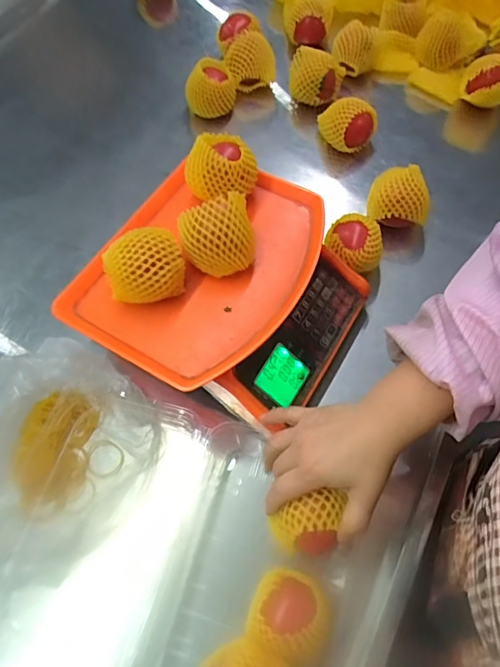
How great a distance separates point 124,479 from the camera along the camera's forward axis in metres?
0.522

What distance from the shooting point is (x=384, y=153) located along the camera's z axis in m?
0.723

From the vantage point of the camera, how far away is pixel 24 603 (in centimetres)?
46.1

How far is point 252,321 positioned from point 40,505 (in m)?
0.308

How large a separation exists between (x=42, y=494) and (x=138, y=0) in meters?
0.936

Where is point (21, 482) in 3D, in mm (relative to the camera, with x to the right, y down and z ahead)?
(-254, 165, 510)

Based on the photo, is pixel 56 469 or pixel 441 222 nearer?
pixel 56 469

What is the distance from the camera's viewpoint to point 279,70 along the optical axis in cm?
89.0

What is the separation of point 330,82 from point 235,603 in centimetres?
75.3

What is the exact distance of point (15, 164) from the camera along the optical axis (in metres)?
0.743

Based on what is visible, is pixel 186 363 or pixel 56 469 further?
pixel 56 469

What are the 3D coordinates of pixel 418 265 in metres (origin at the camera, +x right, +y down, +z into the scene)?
(0.238, -0.095, 0.648)

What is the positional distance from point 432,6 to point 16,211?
2.633 feet

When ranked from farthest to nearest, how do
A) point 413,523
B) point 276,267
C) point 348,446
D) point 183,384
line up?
point 413,523, point 276,267, point 183,384, point 348,446

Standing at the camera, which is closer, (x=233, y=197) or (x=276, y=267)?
(x=233, y=197)

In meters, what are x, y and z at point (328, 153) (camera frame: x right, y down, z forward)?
(0.128, -0.292, 0.744)

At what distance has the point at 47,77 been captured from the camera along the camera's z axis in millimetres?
821

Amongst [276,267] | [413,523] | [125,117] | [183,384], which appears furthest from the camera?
[125,117]

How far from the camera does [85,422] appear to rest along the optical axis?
1.800 feet

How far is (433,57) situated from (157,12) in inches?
21.90

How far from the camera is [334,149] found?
734 millimetres

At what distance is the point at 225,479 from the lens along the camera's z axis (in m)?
0.521

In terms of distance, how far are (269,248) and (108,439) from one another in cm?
29.3
